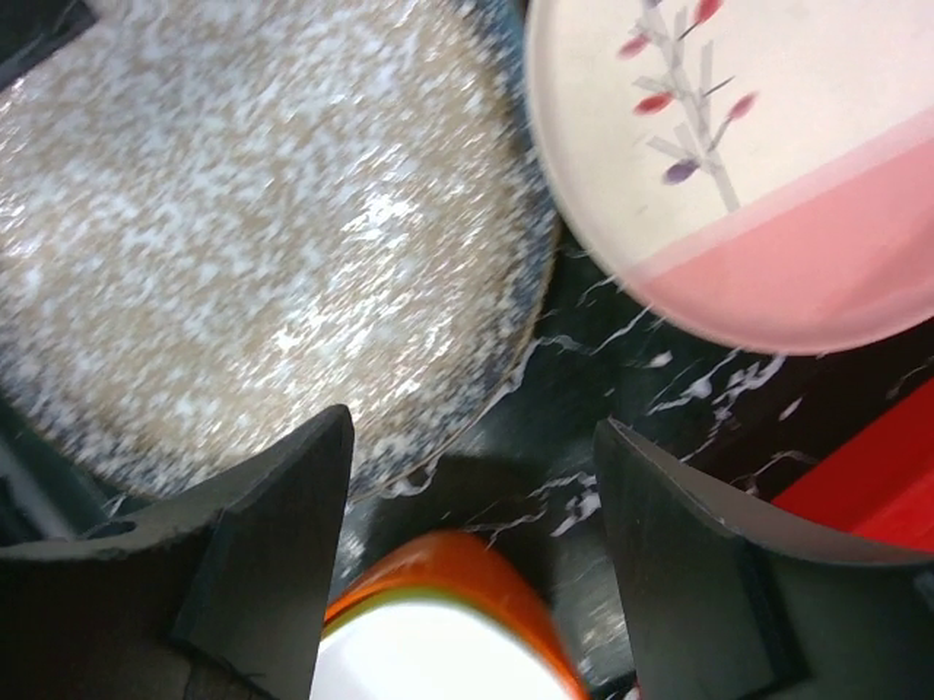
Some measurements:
The orange-white bowl at (438,635) is offset from the pink-cream plate at (746,161), in the camera's directions, by 115 millimeters left, 163 millimeters down and 33 millimeters back.
To reach the speckled plate at (247,219), the pink-cream plate at (746,161) would have to move horizontally in the image, toward the left.
the on-screen vertical direction for getting the orange-white bowl at (438,635) to the speckled plate at (247,219) is up
